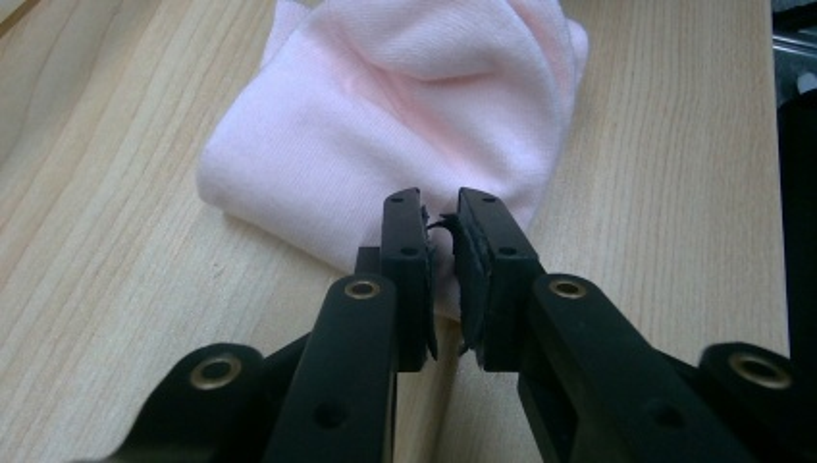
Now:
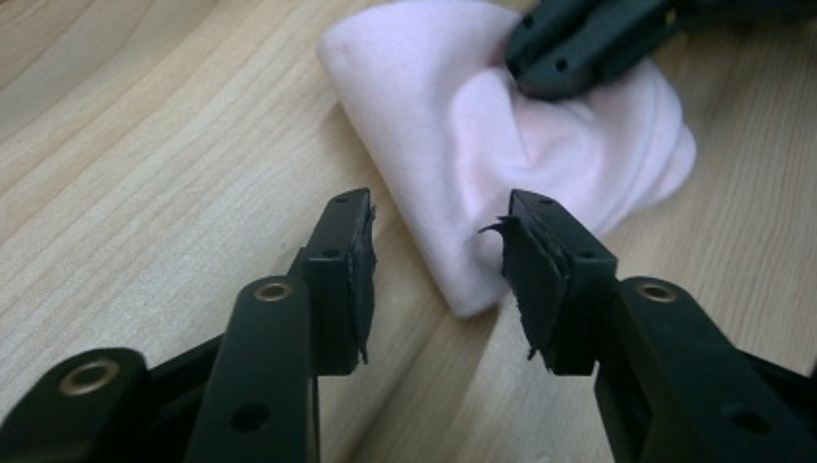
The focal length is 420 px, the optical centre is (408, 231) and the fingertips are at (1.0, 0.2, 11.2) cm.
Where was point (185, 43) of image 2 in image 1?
[77, 111]
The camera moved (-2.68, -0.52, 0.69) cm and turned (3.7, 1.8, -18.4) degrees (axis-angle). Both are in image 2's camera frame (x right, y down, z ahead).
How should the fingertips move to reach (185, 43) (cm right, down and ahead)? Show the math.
Match in image 1: (77, 111)
Lens distortion: small
Corrected for the turn = (77, 111) rotated by (-3.7, -1.8, 18.4) degrees = (115, 37)
Parallax in x = 115 - 185 = -70 px
Pixels from centre = 115 - 408 = -293 px
Depth = (focal length · move right - pixels from centre · move ahead) / parallax = (420 · (-2.68) - (-293) · 0.69) / (-70) = (-1125.6 - (-202.17)) / (-70) = -923.43 / (-70) = 13.2 cm
Right of the camera = (x - centre x) · depth / focal length = (185 - 408) · 13.2 / 420 = -7.0 cm
Down from the camera = (y - centre y) · depth / focal length = (43 - 231) · 13.2 / 420 = -5.9 cm
From the fingertips = (right, down, depth) - fingertips = (-7.0, -5.9, 13.2) - (1.0, 0.2, 11.2) = (-8.0, -6.1, 2.0) cm
Between the fingers? no
